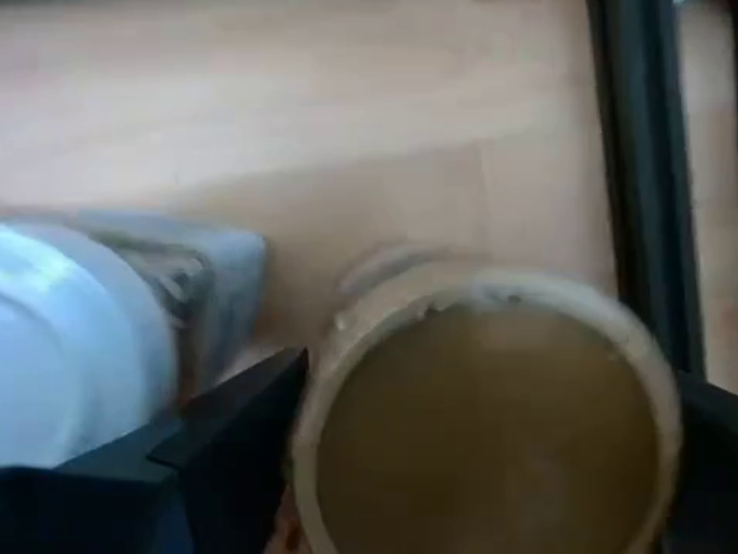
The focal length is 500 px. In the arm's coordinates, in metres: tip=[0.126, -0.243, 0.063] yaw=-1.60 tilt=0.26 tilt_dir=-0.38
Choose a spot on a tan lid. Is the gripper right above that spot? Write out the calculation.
Tan lid: at (492, 416)
Where the gripper would land: (459, 362)
Gap right in the image ≈ -0.001 m
Gap up in the image ≈ 0.001 m
Image right, in the arm's axes = (cos(yaw), sin(yaw)) = (cos(-1.60), sin(-1.60)) = (-0.029, -1.000)
Image up, in the arm's axes = (-sin(yaw), cos(yaw)) = (1.000, -0.029)
Move = gap right × image right + gap up × image up = -0.001 × (-0.029, -1.000) + 0.001 × (1.000, -0.029) = (0.001, 0.001) m
Goal = tip + move = (0.126, -0.243) + (0.001, 0.001) = (0.127, -0.242) m
Length of the move = √(0.001² + 0.001²) = 0.001 m
Lined up (within 0.02 m)? 0.001 < 0.02, so yes
